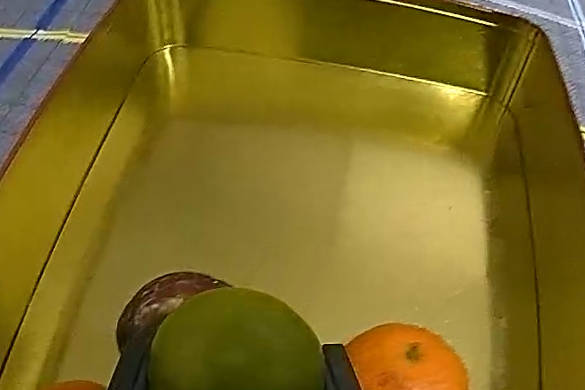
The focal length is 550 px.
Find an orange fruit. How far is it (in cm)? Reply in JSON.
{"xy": [404, 365], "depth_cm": 13.2}
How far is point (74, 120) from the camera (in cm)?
18.6
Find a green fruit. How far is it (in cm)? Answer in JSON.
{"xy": [237, 361], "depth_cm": 9.7}
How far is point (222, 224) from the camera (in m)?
0.196
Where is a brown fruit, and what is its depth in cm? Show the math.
Location: (158, 297)
Edge pixels: (116, 328), (202, 274)
Apparent size = sqrt((202 - 116)**2 + (328 - 274)**2) = 102 px
Actual size ~ 3.0 cm
Depth = focal length * actual size / apparent size = 550 * 3.0 / 102 = 16.2 cm
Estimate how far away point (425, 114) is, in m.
0.227
